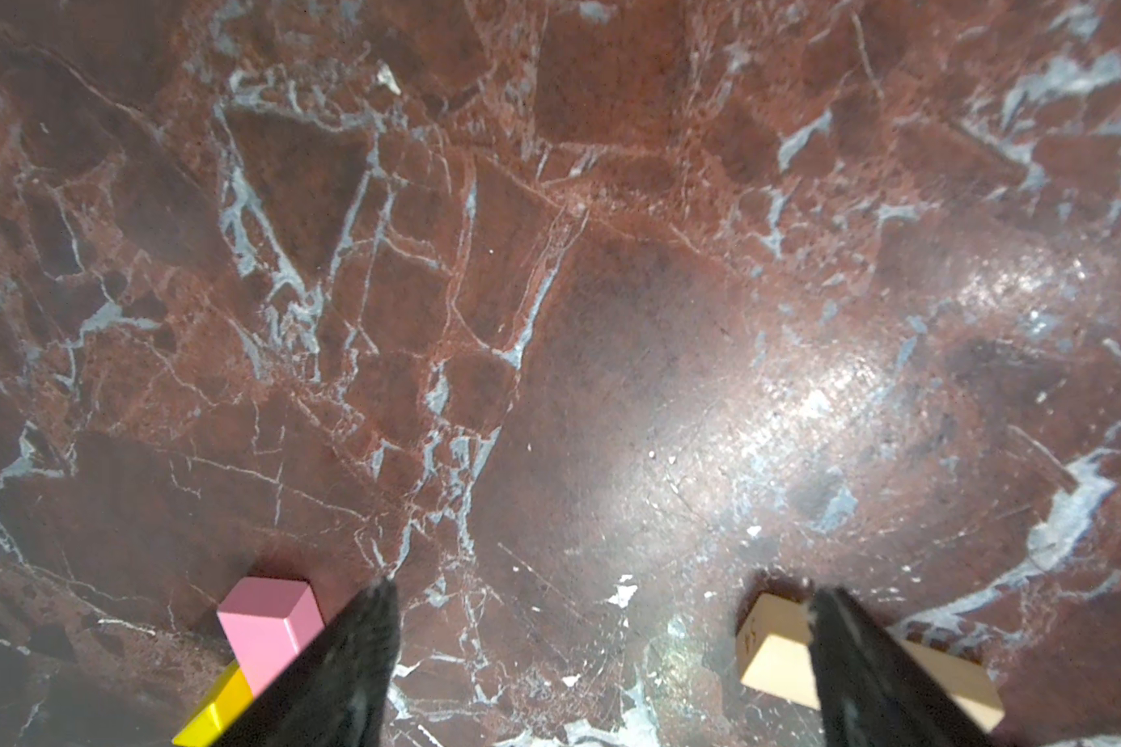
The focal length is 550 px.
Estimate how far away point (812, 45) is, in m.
0.12
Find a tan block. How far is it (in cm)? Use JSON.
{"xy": [774, 635], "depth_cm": 16.9}
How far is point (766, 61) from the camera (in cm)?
12.4
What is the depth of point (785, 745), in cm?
21.0
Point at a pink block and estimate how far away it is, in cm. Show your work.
Pixel: (268, 614)
Edges: (235, 653), (303, 582)
Size in pixels = √((303 - 235)² + (653 - 582)²) = 98 px
Physical size ≈ 3.7 cm
Distance = focal length · physical size / size in pixels = 550 · 3.7 / 98 = 20.8 cm
